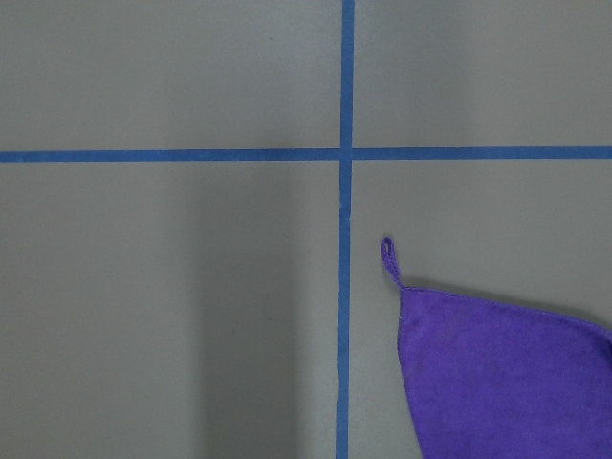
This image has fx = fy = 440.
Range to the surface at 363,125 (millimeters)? Looks like 363 millimetres.
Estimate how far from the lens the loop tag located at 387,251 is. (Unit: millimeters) The depth is 361 millimetres.
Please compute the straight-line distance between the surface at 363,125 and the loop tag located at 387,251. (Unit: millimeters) It comes to 105 millimetres.
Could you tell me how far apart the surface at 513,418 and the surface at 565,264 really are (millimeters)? Estimated: 129 millimetres.
